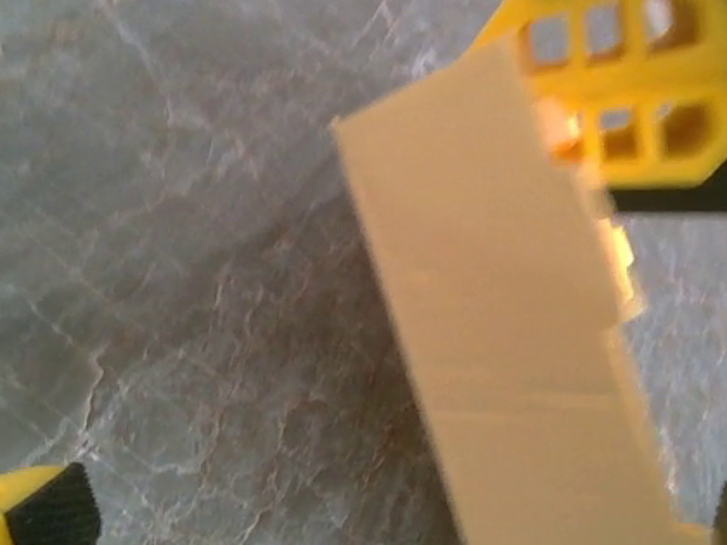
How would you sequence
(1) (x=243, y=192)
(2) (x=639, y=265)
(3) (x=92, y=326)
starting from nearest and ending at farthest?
1. (3) (x=92, y=326)
2. (1) (x=243, y=192)
3. (2) (x=639, y=265)

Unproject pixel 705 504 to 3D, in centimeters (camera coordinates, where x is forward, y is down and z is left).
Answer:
(37.6, 13.0, -19.2)

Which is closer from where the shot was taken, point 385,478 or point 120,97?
point 120,97

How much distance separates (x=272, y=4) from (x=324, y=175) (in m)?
0.073

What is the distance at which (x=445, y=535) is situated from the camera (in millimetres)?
245

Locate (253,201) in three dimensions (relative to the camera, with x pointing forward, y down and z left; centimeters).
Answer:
(23.2, -2.4, 3.7)

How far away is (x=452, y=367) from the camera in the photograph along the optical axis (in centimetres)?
11.8

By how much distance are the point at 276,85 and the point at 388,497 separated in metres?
0.153

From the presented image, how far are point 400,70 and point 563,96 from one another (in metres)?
0.193

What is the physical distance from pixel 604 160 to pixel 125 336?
13.3cm

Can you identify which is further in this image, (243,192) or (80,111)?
(243,192)

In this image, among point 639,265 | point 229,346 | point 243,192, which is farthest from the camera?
point 639,265

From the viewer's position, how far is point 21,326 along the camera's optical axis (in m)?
0.173

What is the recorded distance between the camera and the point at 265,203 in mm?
235

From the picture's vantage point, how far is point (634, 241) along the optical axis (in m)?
0.416

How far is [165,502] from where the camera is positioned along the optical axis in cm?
18.4

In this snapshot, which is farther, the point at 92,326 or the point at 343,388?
the point at 343,388

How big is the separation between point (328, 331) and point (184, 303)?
0.174 feet

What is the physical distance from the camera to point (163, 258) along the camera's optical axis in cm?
20.4

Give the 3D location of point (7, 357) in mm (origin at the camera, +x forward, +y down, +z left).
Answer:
(169, 20, 86)

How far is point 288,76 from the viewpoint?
0.852ft

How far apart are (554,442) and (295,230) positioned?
0.147 metres

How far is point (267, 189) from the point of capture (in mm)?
237
